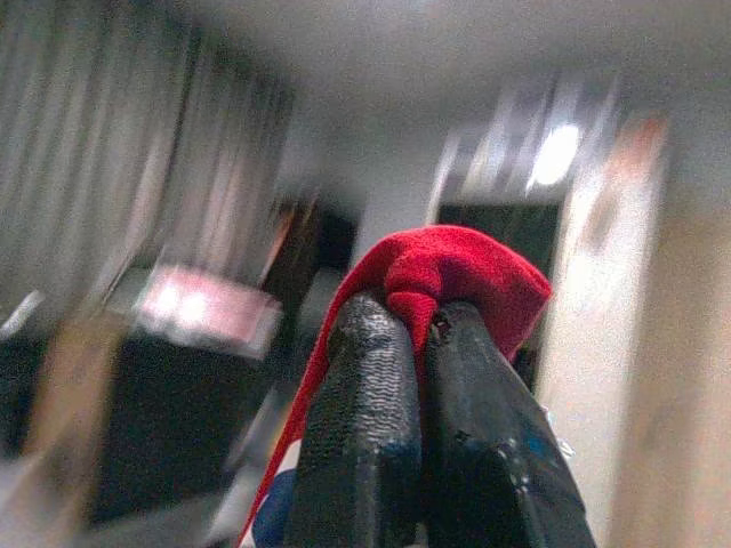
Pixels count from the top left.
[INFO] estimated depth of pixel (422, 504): 6.3 cm
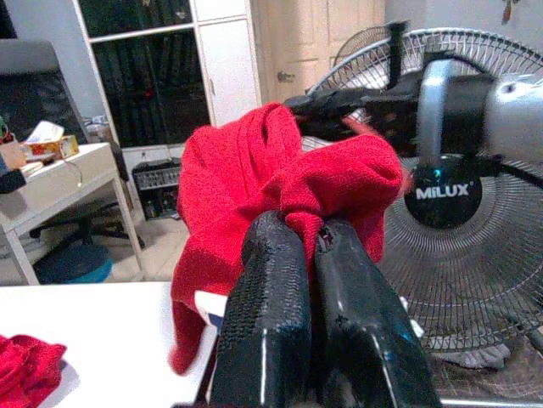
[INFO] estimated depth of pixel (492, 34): 34.8 cm
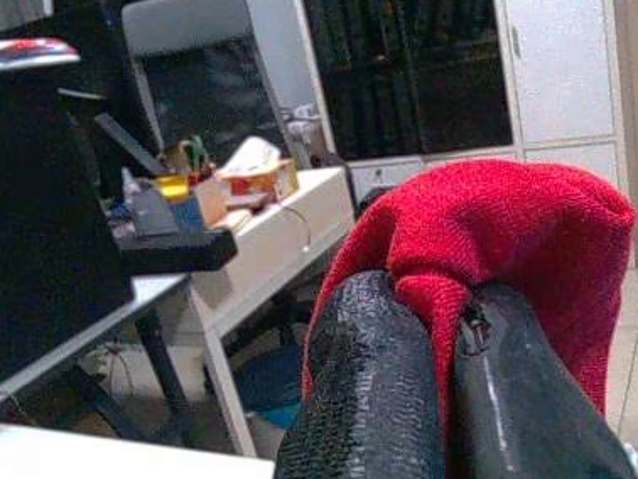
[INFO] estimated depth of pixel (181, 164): 125.2 cm
